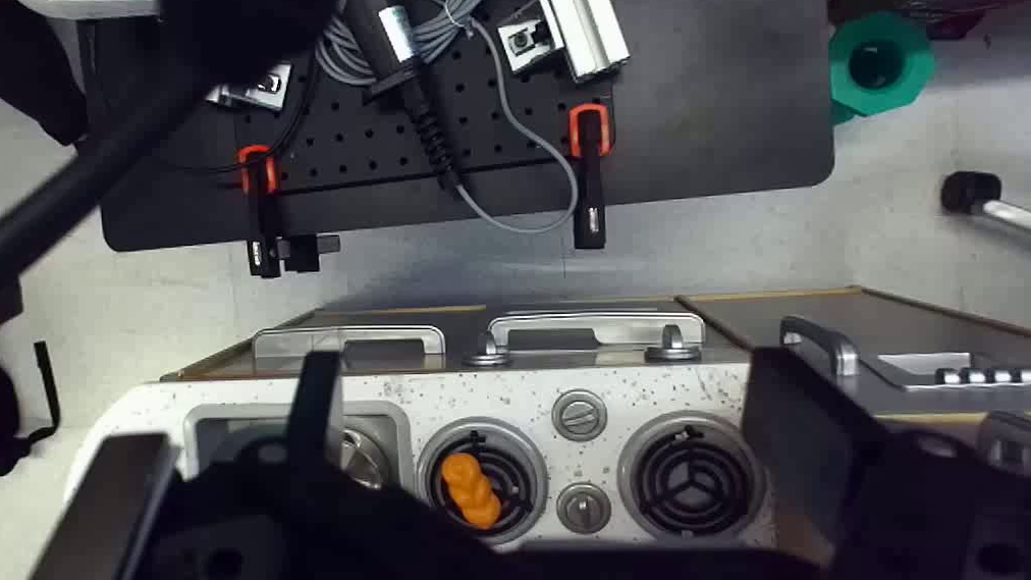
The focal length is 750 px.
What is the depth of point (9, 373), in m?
1.539
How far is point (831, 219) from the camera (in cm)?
123.1
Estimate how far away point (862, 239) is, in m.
1.229
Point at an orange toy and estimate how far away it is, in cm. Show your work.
Location: (464, 476)
Edges: (449, 455), (492, 525)
Size in the image = √((492 − 449)² + (525 − 455)²) = 82 px
Physical size ≈ 7.8 cm
Depth = focal length × physical size ÷ size in the image = 750 × 7.8 ÷ 82 = 71.3 cm
